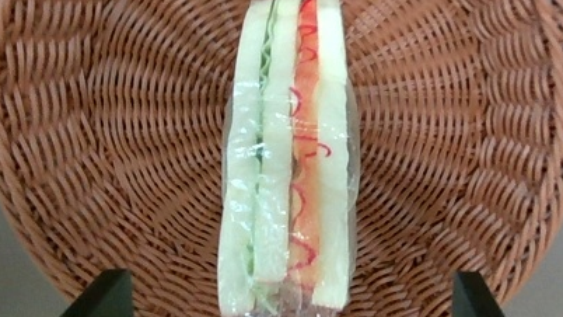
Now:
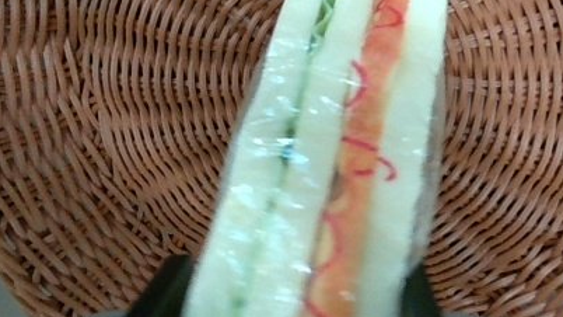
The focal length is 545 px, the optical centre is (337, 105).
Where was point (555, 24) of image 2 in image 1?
[425, 37]
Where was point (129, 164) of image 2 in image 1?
[143, 196]
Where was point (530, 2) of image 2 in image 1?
[404, 25]
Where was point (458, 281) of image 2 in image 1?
[402, 235]
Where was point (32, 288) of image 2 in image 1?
hidden
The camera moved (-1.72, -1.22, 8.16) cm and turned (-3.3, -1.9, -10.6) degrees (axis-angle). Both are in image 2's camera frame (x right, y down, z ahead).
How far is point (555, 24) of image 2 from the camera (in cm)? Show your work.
In image 1: (425, 37)
Lens distortion: small
Without the rotation = (425, 37) rotated by (3.3, 1.9, 10.6) degrees = (458, 24)
Parallax in x = 458 - 555 = -97 px
Pixels from centre = 458 - 337 = 121 px
Depth = (focal length * move right - pixels from centre * move ahead) / parallax = (545 * (-1.72) - 121 * 8.16) / (-97) = (-937.4 - 987.36) / (-97) = -1924.76 / (-97) = 19.8 cm
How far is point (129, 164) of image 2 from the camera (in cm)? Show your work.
In image 1: (143, 196)
Lens distortion: small
Without the rotation = (143, 196) rotated by (3.3, 1.9, 10.6) degrees = (154, 129)
Parallax in y = 129 - 164 = -35 px
Pixels from centre = 129 - 105 = 24 px
Depth = (focal length * move down - pixels from centre * move ahead) / parallax = (545 * (-1.22) - 24 * 8.16) / (-35) = (-664.9 - 195.84) / (-35) = -860.74 / (-35) = 24.6 cm
